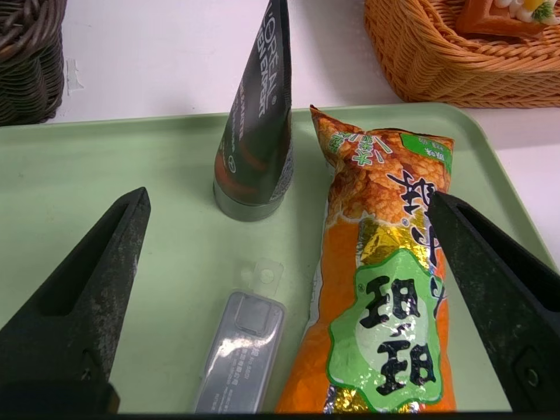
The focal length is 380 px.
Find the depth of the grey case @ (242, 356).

The depth is 196 mm.

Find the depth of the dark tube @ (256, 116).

The depth is 156 mm.

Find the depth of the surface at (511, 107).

The depth is 355 mm.

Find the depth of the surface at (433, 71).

The depth is 276 mm.

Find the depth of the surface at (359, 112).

The depth is 304 mm.

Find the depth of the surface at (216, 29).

The depth is 332 mm.

